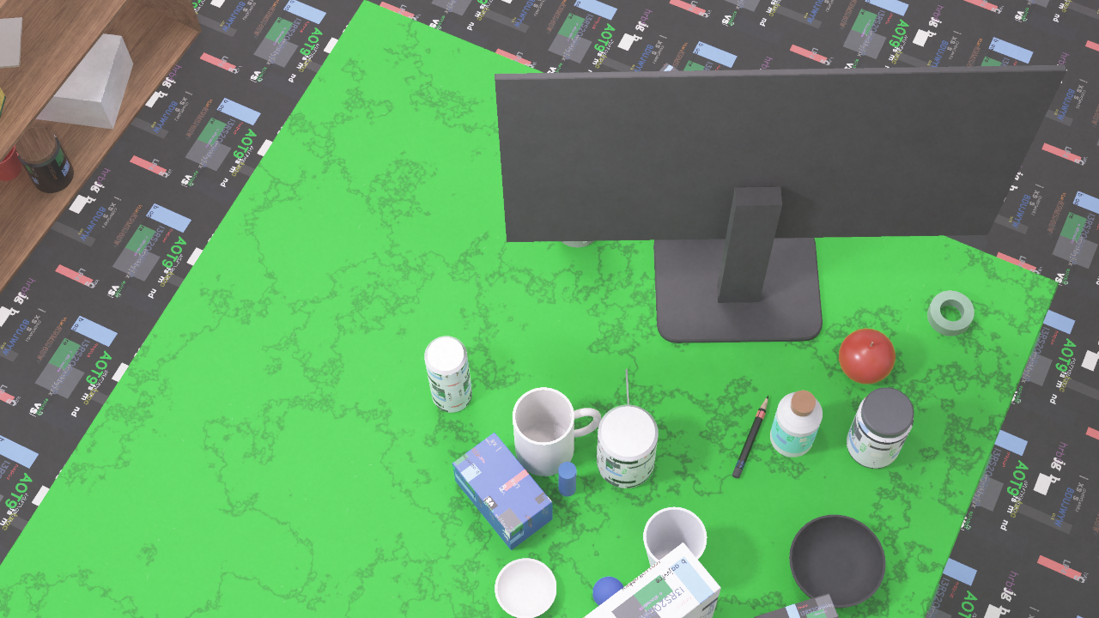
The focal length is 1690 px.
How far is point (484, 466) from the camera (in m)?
2.10
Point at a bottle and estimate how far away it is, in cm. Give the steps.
Location: (796, 423)
Edge pixels: (774, 416), (817, 429)
Size in pixels = sqrt((817 - 774)^2 + (429 - 416)^2) = 45 px
True size: about 5.5 cm
Distance = focal length * true size / size in pixels = 1690 * 5.5 / 45 = 206.6 cm
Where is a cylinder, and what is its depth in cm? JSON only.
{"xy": [567, 479], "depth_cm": 209.9}
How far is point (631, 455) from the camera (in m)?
2.06
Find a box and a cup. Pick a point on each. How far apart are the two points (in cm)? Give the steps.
Box: pixel (502, 491), depth: about 209.0 cm
Cup: pixel (673, 532), depth: about 210.6 cm
Offset across the image: about 21.9 cm
Depth offset = 210.6 - 209.0 = 1.6 cm
Distance = sqrt(offset across the image^2 + depth offset^2) = sqrt(21.9^2 + 1.6^2) = 22.0 cm
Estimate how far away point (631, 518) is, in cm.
214.5
